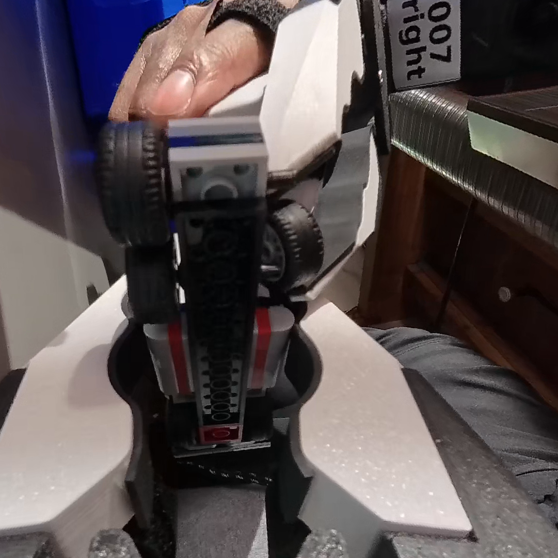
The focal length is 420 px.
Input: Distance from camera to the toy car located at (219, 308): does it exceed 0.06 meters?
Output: yes
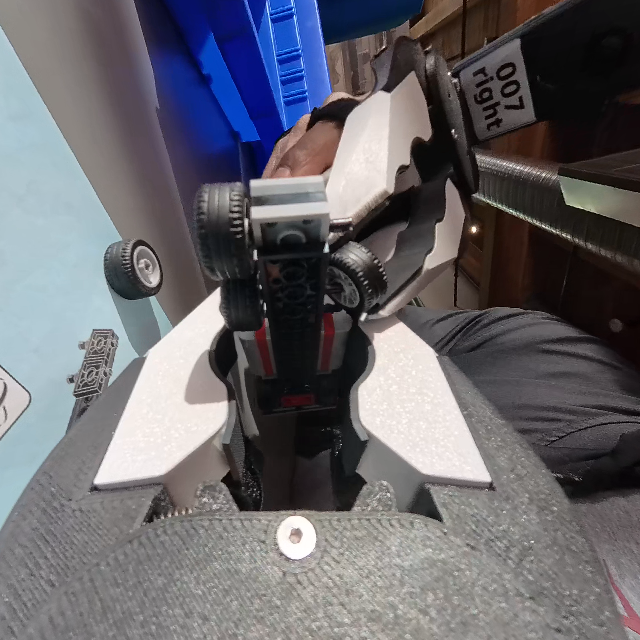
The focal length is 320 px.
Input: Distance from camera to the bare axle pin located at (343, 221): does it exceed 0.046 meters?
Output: yes
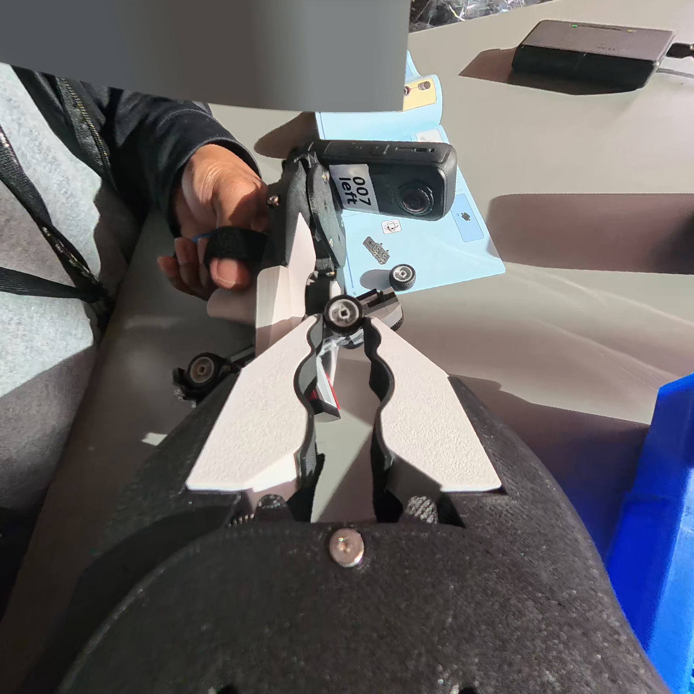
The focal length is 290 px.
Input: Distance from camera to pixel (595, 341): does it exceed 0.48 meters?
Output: no
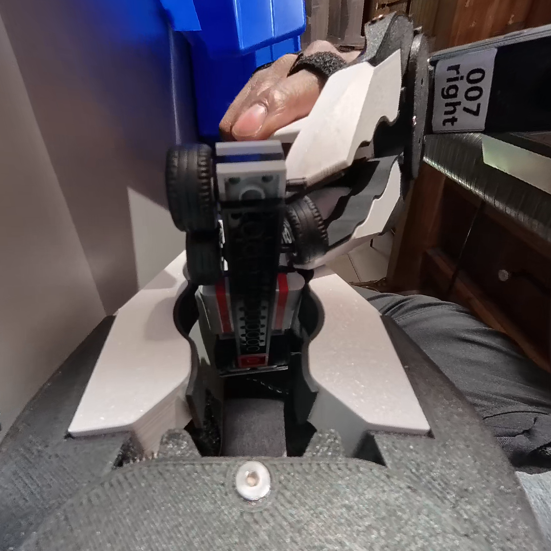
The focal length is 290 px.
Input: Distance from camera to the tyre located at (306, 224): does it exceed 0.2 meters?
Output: no
